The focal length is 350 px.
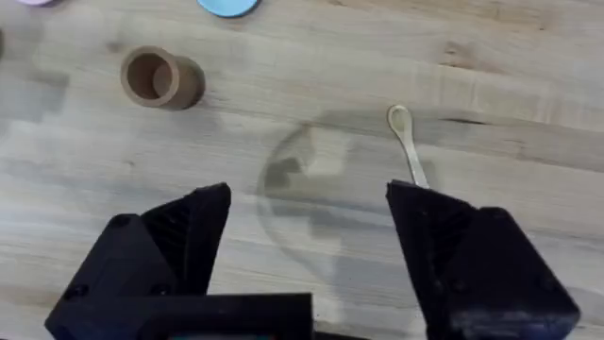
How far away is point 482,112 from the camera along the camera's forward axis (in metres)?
0.395

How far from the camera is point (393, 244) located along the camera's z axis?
1.343 feet

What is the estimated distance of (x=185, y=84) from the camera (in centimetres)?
34.8

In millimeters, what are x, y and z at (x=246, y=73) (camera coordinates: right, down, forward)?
(-67, -104, 388)

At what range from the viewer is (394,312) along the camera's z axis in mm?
418

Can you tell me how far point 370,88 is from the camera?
39.1cm

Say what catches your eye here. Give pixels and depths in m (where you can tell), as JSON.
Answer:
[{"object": "wooden spoon", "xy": [407, 142], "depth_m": 0.395}, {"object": "small light-blue plate", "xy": [229, 7]}, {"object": "brown container", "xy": [161, 77], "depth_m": 0.393}]

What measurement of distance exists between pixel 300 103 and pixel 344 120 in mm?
54

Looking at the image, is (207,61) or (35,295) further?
(35,295)

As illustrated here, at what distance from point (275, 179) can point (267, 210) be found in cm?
3.7

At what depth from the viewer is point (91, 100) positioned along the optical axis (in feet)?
1.281

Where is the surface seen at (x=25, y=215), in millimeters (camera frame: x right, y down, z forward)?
(-329, 59, 403)

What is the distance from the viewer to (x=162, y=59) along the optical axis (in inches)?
14.34

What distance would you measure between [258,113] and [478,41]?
0.857ft

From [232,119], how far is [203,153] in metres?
0.052

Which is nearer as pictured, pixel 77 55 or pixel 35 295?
pixel 77 55

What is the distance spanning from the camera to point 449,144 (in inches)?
15.67
